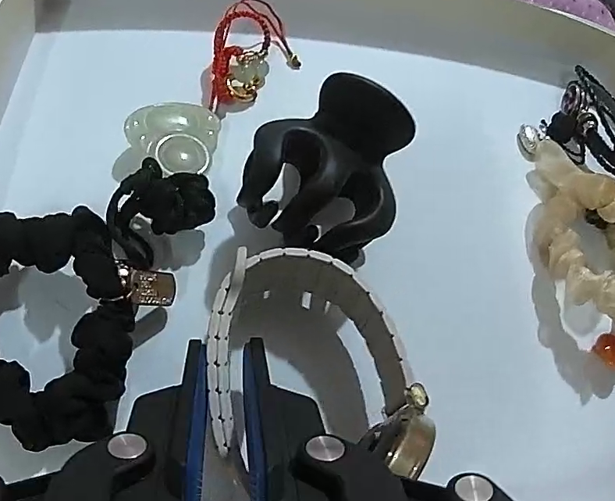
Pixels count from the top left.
[request] Compute the depth of the spot at pixel (370, 37) in camera coordinates.
[A] 21.5 centimeters
[B] 167.1 centimeters
[C] 42.6 centimeters
[D] 84.3 centimeters
[reply] [A]
[request] Tell me the distance between the camera and the spot at pixel (407, 368).
[A] 12.9 centimeters
[B] 126.1 centimeters
[C] 27.6 centimeters
[D] 59.0 centimeters
[reply] [A]
[request] Depth estimate for the spot at pixel (55, 94), please.
[A] 16.7 centimeters
[B] 9.7 centimeters
[reply] [A]
